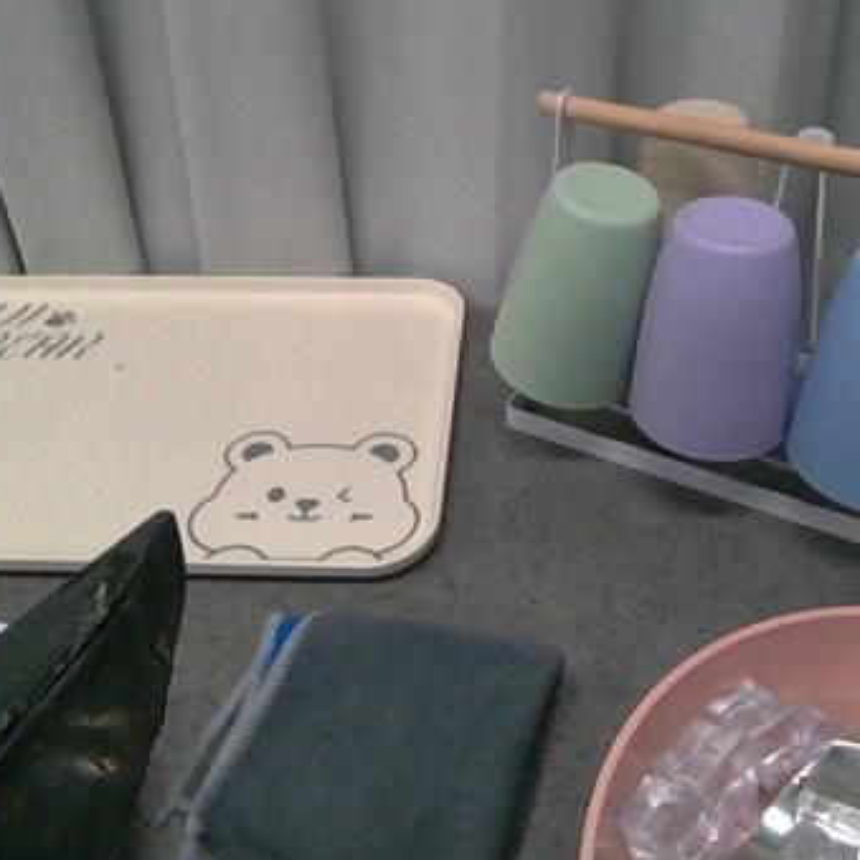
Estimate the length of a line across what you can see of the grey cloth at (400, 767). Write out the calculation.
Physical size ≈ 12.3 cm
Edges: (202, 753), (523, 777)
Apparent size = √((523 - 202)² + (777 - 753)²) = 322 px
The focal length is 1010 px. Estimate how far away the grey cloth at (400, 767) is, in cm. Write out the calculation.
Distance = focal length · physical size / apparent size = 1010 · 12.3 / 322 = 38.6 cm
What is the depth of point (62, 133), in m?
0.64
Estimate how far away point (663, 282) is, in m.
0.45
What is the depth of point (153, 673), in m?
0.09
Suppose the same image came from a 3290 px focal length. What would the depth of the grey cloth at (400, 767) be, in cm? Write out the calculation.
Distance = focal length · physical size / apparent size = 3290 · 12.3 / 322 = 125.7 cm
